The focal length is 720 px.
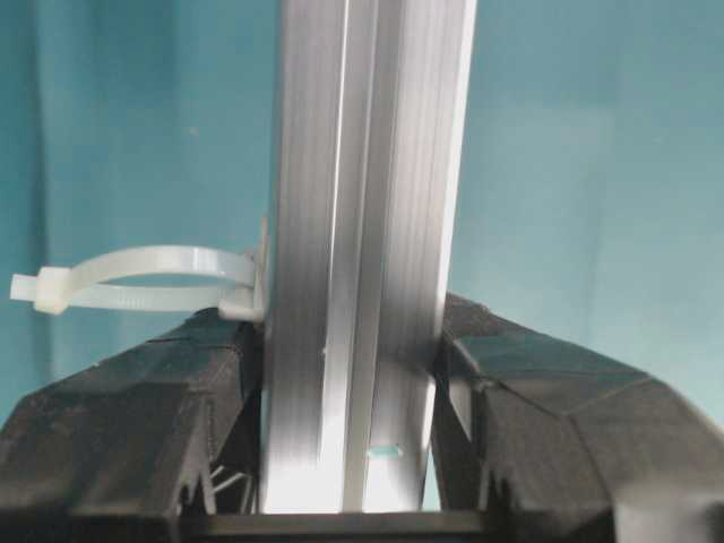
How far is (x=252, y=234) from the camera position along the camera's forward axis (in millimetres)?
439

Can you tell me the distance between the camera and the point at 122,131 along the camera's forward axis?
1.375 ft

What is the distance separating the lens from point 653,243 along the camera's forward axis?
44.6cm

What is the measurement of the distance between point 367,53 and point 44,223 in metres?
0.378

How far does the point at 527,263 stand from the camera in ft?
1.479

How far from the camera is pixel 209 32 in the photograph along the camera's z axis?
403 mm

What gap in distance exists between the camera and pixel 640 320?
46.2cm

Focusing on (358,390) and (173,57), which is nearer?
(358,390)

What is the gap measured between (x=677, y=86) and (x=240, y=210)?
10.48 inches

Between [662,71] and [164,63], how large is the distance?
28.5cm

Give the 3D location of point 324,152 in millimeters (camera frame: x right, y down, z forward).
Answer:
(-4, -17, 107)

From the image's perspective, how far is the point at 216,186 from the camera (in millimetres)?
430

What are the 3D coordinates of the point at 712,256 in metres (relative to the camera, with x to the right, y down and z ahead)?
(0.227, -0.007, 0.447)

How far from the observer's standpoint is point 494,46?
0.409 meters

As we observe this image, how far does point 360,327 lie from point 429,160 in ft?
0.091

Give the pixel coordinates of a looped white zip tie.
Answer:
(147, 277)

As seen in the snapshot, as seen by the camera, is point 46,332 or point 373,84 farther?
point 46,332

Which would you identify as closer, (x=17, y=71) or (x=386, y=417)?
(x=386, y=417)
